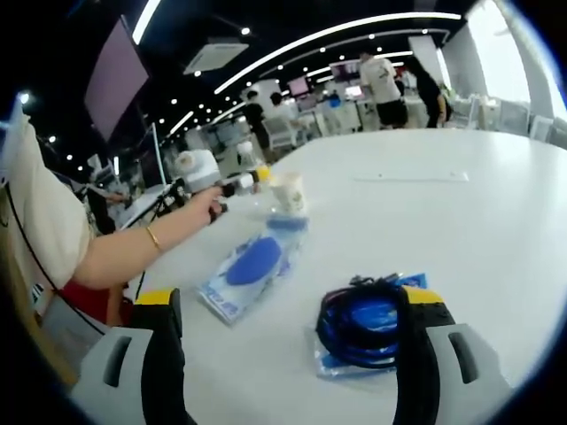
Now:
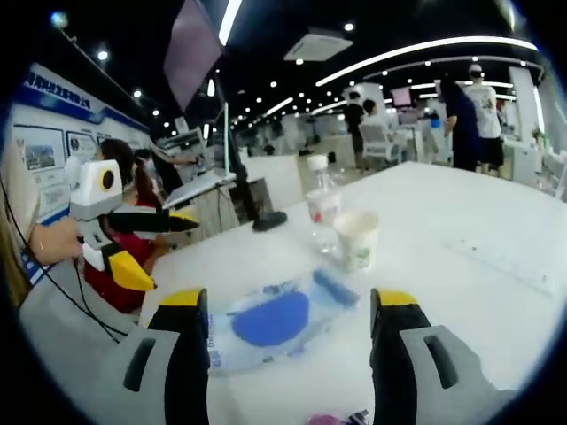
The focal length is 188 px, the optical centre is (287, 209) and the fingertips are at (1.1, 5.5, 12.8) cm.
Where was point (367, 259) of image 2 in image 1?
[301, 202]
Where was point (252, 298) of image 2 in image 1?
[230, 260]
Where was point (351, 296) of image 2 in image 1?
[303, 221]
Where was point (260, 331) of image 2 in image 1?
[250, 272]
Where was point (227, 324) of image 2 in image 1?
[223, 282]
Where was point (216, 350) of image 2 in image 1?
[227, 301]
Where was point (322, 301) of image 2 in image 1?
[282, 236]
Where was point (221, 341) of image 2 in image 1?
[226, 294]
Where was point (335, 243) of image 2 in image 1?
[274, 204]
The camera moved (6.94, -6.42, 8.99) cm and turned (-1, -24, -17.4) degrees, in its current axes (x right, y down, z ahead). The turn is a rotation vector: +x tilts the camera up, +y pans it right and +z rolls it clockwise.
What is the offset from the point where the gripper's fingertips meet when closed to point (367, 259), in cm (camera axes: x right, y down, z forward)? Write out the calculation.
Same point in image 1: (301, 202)
Lens distortion: too large to triangulate
Depth by eye ≈ 25.5 cm
Right of the camera ≈ 11.8 cm
Down from the camera ≈ 7.6 cm
Offset = (right, down, depth) − fingertips = (11.8, 7.6, 25.5) − (1.1, 5.5, 12.8) = (10.7, 2.1, 12.7) cm
Between the fingers? no
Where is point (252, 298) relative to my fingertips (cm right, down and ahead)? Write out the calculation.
Same point in image 1: (230, 260)
Lens distortion: too large to triangulate
Depth by eye ≈ 26.2 cm
Right of the camera ≈ -5.5 cm
Down from the camera ≈ 13.8 cm
Offset = (right, down, depth) − fingertips = (-5.5, 13.8, 26.2) − (1.1, 5.5, 12.8) = (-6.6, 8.3, 13.4) cm
Between the fingers? no
